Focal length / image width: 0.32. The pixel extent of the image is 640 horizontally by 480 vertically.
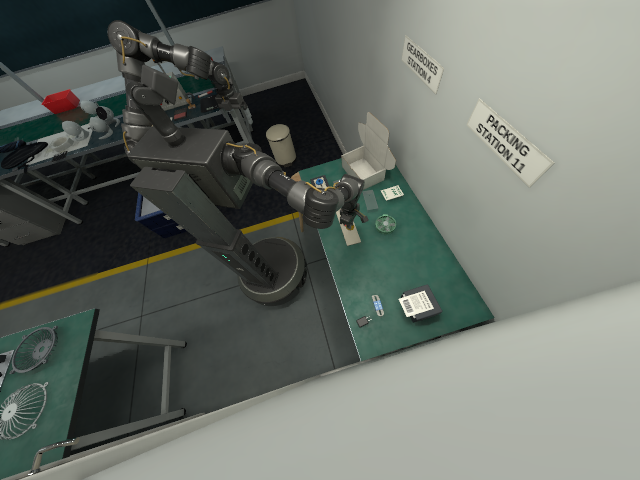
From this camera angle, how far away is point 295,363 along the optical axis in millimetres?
1647

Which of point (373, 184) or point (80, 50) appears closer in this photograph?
point (373, 184)

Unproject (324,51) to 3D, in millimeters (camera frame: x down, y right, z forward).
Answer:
(-1769, 42, 2133)

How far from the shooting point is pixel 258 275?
1432mm

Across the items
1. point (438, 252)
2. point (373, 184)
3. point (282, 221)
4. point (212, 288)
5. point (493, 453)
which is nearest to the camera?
point (493, 453)

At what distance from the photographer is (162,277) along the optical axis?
213.1 centimetres

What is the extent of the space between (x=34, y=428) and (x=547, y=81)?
211.7 centimetres

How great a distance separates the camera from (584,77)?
456 mm

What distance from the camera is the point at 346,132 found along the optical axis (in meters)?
2.24

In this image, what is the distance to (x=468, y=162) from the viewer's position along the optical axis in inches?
32.36

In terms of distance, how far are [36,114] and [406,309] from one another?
152.61 inches

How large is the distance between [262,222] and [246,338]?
107.4 centimetres

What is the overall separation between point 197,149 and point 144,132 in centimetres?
32.2

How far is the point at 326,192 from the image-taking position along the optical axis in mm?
683

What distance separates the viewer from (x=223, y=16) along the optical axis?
2.70 m

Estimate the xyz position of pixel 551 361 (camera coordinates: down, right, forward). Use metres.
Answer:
(0.044, 0.084, 0.082)

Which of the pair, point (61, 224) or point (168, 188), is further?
point (61, 224)

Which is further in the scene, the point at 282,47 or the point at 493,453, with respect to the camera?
the point at 282,47

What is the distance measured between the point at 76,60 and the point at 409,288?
170.83 inches

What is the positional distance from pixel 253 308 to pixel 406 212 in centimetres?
140.5

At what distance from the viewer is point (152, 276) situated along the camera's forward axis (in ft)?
7.05

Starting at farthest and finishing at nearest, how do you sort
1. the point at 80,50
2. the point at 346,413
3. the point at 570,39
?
1. the point at 80,50
2. the point at 570,39
3. the point at 346,413

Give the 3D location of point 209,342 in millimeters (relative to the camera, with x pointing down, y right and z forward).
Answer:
(810, -873, 1795)
